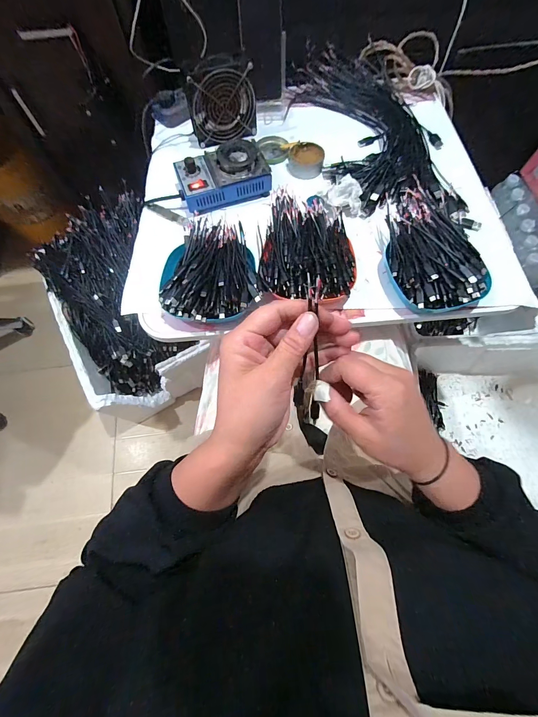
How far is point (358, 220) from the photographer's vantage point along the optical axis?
539 millimetres

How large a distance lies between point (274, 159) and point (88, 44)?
402 millimetres

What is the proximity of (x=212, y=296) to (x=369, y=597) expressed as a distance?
351 mm

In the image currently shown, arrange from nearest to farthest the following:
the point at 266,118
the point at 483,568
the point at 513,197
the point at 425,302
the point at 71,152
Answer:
the point at 483,568 → the point at 425,302 → the point at 266,118 → the point at 71,152 → the point at 513,197

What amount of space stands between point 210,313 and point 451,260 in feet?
1.12

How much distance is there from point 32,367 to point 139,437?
0.48 metres

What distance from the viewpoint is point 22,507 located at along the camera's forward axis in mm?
842

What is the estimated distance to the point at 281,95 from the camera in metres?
0.64

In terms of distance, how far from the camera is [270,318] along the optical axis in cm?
23.7

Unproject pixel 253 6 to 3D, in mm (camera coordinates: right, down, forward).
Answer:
(-28, -619, 556)

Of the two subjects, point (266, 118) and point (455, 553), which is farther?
point (266, 118)

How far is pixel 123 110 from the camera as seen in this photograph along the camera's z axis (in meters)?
0.67

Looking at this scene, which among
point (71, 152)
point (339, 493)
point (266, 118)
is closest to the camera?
point (339, 493)

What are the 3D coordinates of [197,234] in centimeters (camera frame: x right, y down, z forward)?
(-10.6, -18.3, 46.8)

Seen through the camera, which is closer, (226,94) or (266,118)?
(226,94)

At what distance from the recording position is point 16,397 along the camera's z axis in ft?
3.36

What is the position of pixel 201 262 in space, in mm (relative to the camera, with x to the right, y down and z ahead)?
(-95, -136, 446)

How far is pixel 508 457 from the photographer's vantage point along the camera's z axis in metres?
0.71

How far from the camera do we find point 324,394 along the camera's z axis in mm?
261

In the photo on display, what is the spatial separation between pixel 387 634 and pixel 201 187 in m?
0.58

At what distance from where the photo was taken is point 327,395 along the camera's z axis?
261mm

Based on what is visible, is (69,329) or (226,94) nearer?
(226,94)

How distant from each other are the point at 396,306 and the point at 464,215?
219 millimetres
